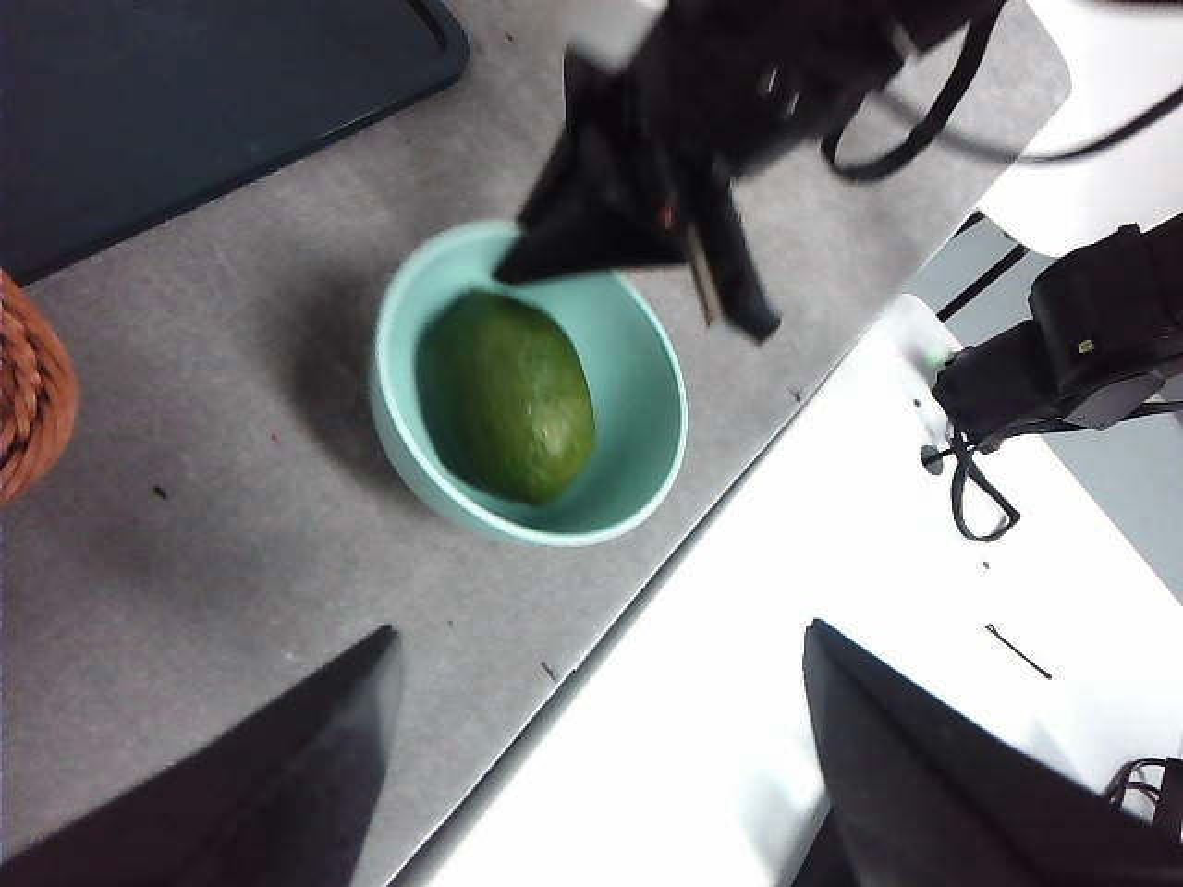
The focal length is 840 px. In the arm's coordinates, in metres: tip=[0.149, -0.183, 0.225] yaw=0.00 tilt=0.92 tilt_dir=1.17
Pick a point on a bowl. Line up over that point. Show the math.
Bowl: at (638, 396)
Where the gripper would land: (336, 774)
Gap right in the picture ≈ 0.095 m
Gap up in the picture ≈ 0.147 m
Picture right, in the arm's axes = (cos(yaw), sin(yaw)) = (cos(0.00), sin(0.00)) = (1.000, 0.000)
Picture up, in the arm's axes = (-sin(yaw), cos(yaw)) = (0.000, 1.000)
Move = gap right * picture right + gap up * picture up = 0.095 * (1.000, 0.000) + 0.147 * (0.000, 1.000) = (0.095, 0.147) m
Target = tip + move = (0.149, -0.183) + (0.095, 0.147) = (0.244, -0.036) m
Length of the move = sqrt(0.095^2 + 0.147^2) = 0.175 m
Lined up to begin with (within 0.02 m)? 0.175 >= 0.02, so no
